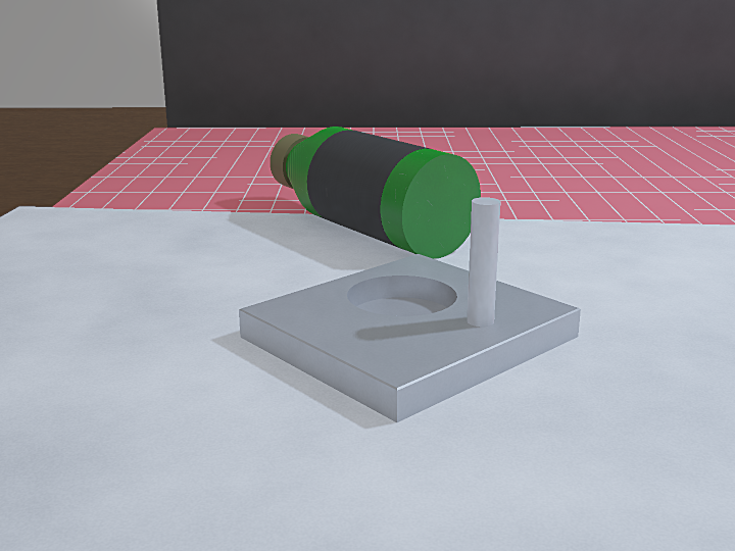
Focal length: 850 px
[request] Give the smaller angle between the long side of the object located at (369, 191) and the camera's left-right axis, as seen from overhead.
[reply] about 52°
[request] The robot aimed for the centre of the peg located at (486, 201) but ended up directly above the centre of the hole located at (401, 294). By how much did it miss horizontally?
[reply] about 37 mm
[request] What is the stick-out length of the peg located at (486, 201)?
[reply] about 43 mm
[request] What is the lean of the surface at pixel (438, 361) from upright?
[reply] about 90°
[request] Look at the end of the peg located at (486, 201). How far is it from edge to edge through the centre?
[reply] about 9 mm
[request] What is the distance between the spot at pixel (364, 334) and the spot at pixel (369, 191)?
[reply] about 116 mm
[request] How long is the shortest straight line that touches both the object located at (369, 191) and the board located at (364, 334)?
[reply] about 14 mm
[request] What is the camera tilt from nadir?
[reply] about 70°
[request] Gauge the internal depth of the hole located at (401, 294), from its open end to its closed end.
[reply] about 9 mm
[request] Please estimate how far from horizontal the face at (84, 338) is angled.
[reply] about 0°
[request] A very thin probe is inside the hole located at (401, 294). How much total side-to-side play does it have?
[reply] about 41 mm
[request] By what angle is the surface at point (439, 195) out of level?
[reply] about 90°
